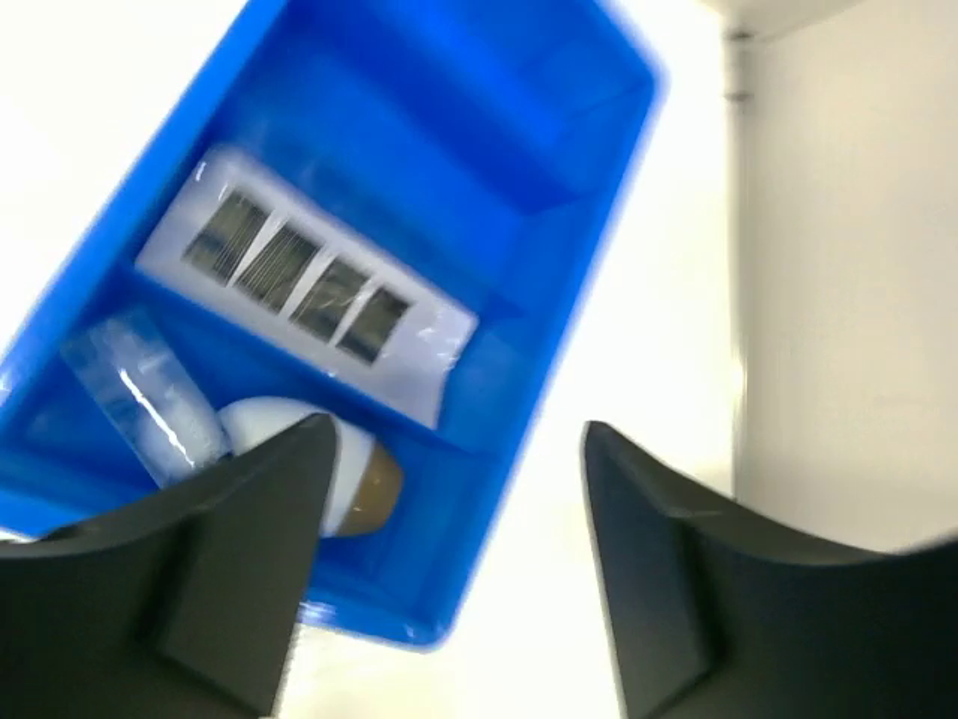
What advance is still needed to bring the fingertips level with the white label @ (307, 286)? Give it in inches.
5.6 in from the fingertips.

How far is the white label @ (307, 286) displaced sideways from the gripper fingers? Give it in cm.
Looks like 8.4 cm to the left.

